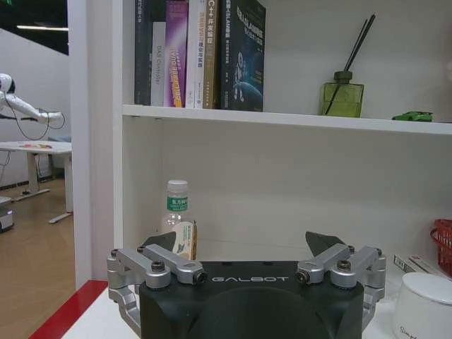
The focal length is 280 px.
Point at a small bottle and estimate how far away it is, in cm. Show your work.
Position in the image: (347, 102)
Edges: (322, 91), (362, 96)
Span in pixels = sqrt((362 - 322)^2 + (96 - 91)^2) = 40 px
Real span ≈ 9.0 cm
Depth = focal length * real span / span in pixels = 280 * 9.0 / 40 = 63.0 cm
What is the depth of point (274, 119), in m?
0.47
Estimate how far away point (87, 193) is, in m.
0.76
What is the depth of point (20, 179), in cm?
413.5
